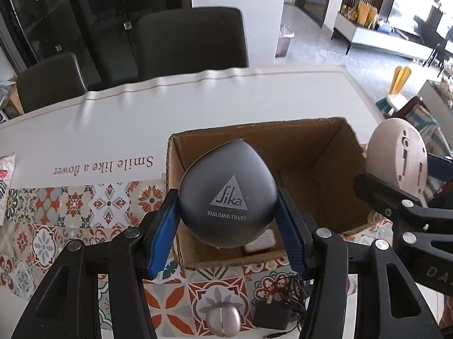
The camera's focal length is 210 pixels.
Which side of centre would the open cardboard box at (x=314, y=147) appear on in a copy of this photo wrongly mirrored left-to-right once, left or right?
Left.

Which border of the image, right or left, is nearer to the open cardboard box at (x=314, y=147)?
Right.

